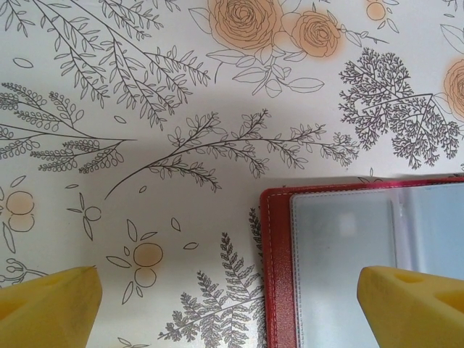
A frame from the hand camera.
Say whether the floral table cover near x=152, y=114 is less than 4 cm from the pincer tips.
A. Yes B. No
B
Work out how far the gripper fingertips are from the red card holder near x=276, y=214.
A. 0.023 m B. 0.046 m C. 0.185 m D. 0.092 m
B
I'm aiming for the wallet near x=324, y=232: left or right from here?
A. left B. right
B
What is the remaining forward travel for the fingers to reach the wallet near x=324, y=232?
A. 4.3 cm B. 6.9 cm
A
